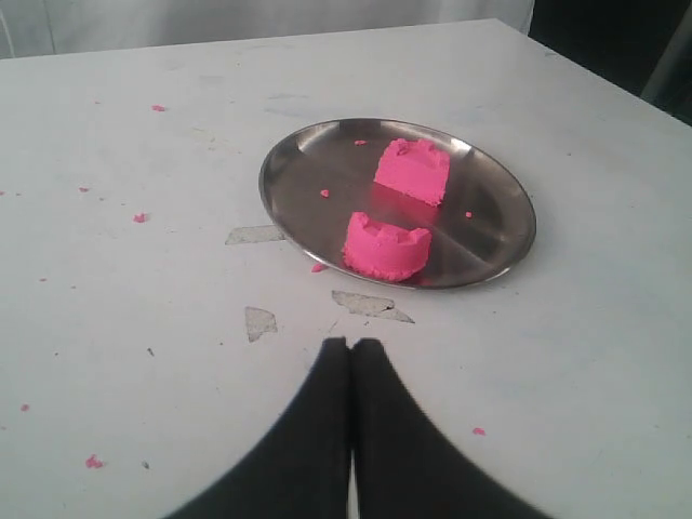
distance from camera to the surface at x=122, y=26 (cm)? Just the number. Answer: 72.3
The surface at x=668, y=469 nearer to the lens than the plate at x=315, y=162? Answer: yes
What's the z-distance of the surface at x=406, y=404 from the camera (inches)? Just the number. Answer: 3.4
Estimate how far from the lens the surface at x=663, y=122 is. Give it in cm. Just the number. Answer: 74.5
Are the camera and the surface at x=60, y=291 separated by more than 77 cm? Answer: no
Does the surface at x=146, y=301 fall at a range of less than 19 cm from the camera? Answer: no
